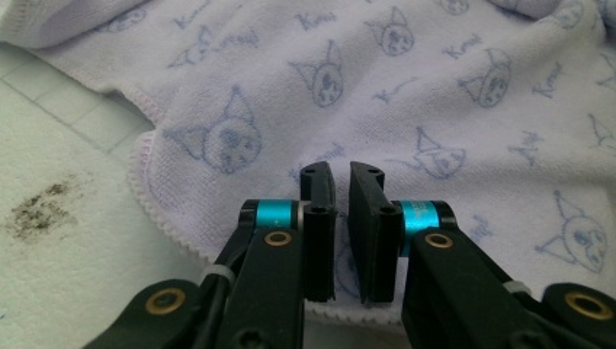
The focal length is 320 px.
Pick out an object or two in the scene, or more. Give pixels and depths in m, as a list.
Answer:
- hem (148, 189): 0.096 m

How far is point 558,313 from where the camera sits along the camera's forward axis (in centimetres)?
5.3

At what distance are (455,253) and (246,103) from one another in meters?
0.080

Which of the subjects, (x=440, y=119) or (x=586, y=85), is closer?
(x=440, y=119)

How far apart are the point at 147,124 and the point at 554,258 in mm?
147

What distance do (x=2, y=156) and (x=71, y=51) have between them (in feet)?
0.191

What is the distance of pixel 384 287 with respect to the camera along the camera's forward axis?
0.258 ft

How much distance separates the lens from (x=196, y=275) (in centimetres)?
8.7

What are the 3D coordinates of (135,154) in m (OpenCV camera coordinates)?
(-0.057, -0.007, 0.104)

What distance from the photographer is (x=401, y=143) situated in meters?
0.119

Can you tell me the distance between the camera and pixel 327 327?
0.083 m

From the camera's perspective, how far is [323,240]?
0.253 feet

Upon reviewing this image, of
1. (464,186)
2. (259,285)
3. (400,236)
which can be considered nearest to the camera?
(259,285)

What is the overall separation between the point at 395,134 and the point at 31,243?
0.133 m

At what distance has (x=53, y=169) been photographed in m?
0.119

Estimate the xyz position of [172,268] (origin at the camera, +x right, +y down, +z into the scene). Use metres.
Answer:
(-0.040, 0.027, 0.091)

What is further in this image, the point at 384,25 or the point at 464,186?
the point at 384,25

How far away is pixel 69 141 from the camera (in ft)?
0.412
